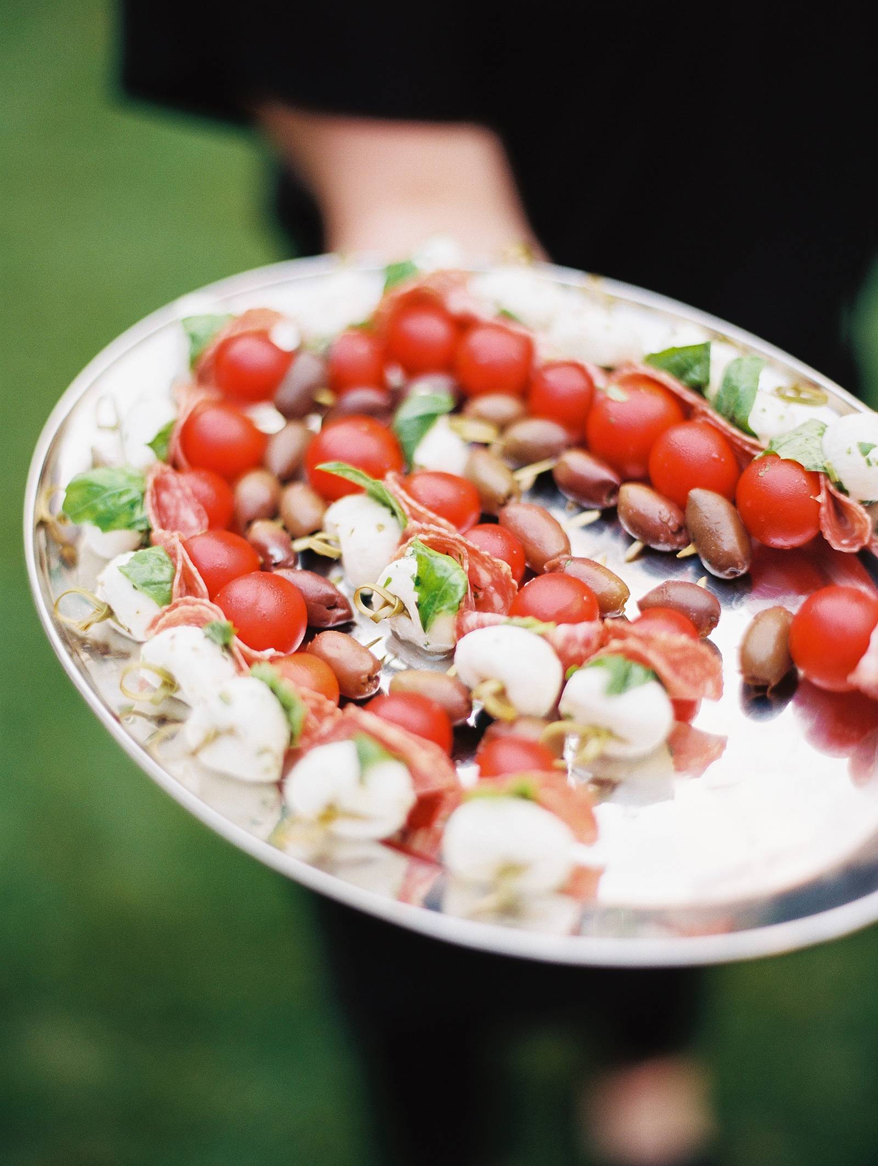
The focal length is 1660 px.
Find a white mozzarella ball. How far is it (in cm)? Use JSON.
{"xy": [508, 844], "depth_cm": 34.9}
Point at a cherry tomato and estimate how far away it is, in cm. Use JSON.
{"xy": [630, 422], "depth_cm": 43.6}
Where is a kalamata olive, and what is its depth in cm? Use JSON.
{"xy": [717, 534], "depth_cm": 41.1}
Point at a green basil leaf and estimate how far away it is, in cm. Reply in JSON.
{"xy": [367, 486], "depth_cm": 41.4}
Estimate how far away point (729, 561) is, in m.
0.41
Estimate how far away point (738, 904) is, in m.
0.35
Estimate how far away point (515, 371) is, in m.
0.46
